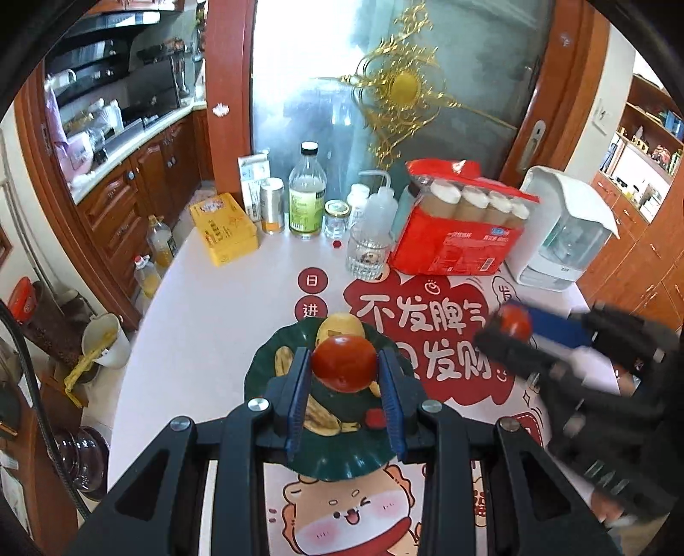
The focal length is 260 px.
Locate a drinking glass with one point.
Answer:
[369, 256]

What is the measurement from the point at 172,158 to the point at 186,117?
0.347 m

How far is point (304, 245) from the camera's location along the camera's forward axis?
0.543m

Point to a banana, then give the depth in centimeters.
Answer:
[316, 417], 29.8 centimeters

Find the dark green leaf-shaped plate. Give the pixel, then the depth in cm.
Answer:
(342, 464), 28.1 cm

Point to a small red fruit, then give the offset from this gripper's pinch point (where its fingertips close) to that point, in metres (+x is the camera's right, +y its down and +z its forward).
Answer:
[375, 418], offset (0.046, 0.132, 0.181)

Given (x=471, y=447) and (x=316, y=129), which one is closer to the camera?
(x=471, y=447)

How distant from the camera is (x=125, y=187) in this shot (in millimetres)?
931

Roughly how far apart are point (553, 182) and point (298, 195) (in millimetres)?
540

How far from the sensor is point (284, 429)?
7.1cm

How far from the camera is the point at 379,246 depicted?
0.455 meters

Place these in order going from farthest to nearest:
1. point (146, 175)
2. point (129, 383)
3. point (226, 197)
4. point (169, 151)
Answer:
point (169, 151) > point (146, 175) > point (226, 197) > point (129, 383)

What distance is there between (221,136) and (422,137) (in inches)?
17.02

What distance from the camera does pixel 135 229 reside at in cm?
108.5

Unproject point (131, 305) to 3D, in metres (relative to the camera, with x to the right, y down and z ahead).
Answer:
(-1.073, 0.077, 1.030)

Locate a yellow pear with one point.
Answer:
(340, 327)

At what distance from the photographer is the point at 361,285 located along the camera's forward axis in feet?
1.618

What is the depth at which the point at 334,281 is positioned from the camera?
49.2 centimetres

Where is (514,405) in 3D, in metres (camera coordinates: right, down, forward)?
(0.314, 0.208, 0.366)

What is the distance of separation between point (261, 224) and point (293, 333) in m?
0.301

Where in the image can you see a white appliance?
[569,233]

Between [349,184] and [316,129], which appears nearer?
[316,129]

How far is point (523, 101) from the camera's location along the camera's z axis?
373mm
